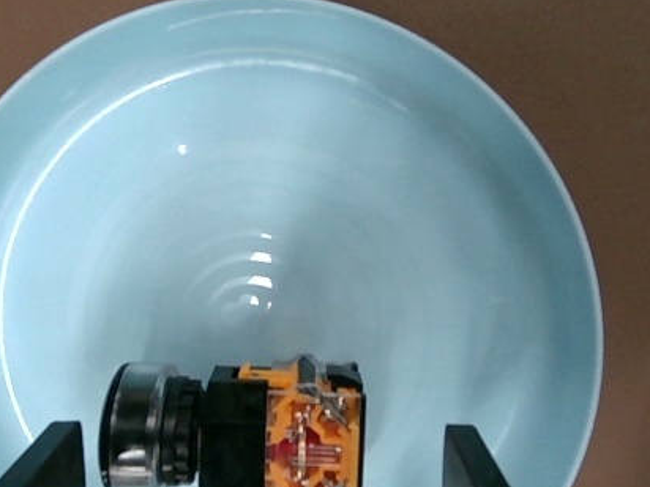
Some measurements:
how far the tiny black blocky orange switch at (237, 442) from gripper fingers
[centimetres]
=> 1.7 centimetres in a straight line.
